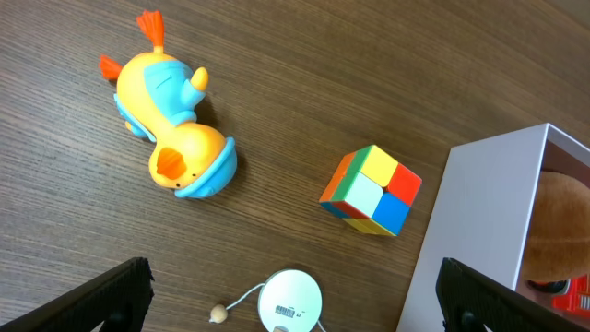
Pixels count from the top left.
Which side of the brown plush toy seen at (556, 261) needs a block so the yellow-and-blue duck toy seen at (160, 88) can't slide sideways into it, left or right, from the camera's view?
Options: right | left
left
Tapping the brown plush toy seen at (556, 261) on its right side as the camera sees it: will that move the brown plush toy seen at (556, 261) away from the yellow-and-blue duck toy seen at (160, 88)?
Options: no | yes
no
